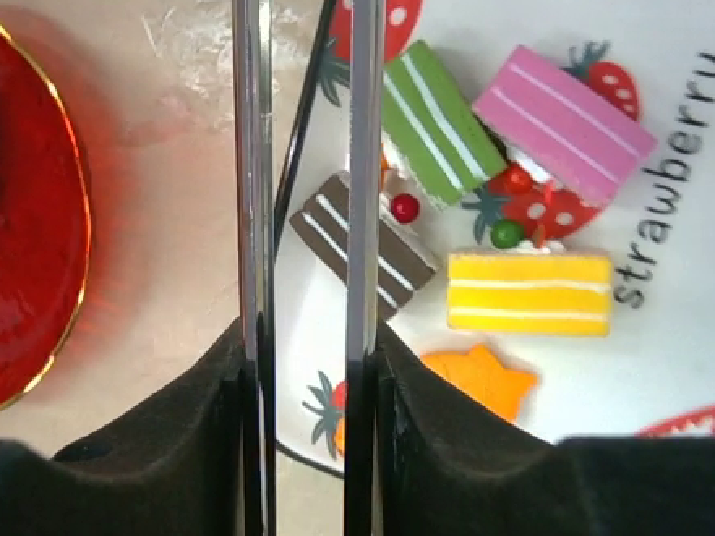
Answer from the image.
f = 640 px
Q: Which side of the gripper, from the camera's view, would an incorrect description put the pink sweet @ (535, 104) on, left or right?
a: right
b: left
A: b
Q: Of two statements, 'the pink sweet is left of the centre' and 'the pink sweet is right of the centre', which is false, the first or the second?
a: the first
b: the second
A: a
